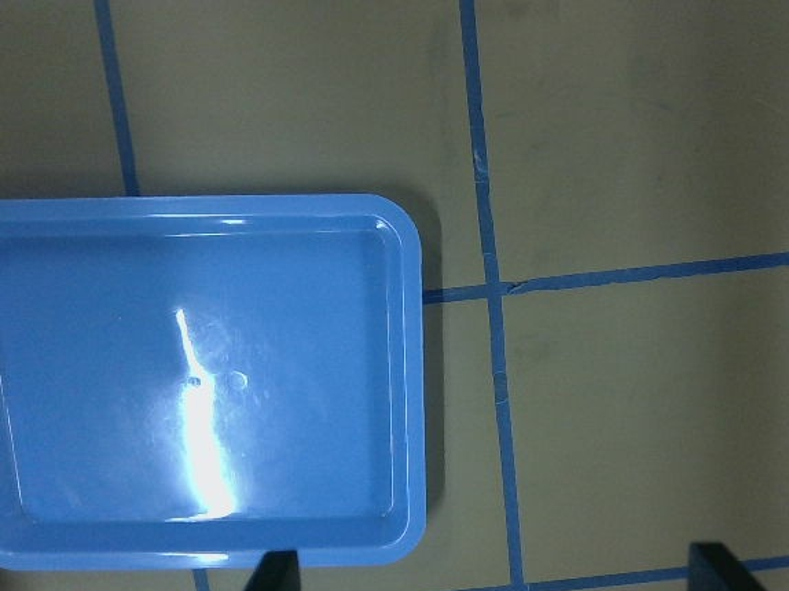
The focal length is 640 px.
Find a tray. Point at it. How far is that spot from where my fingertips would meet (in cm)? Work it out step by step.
Where the fingertips would meet: pixel (489, 560), depth ≈ 16.0 cm
Tray: pixel (212, 353), depth ≈ 46.8 cm
Forward = object depth − fingertip depth = 46.8 − 16.0 = 30.8 cm
Right of the fingertips ≈ -18.0 cm
Down from the fingertips ≈ -4.0 cm
Straight-line distance = √(forward² + right² + down²) = √(30.8² + (-18.0)² + (-4.0)²) = 35.9 cm
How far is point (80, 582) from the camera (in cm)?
50.0
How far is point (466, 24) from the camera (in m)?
0.431
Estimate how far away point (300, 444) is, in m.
0.481
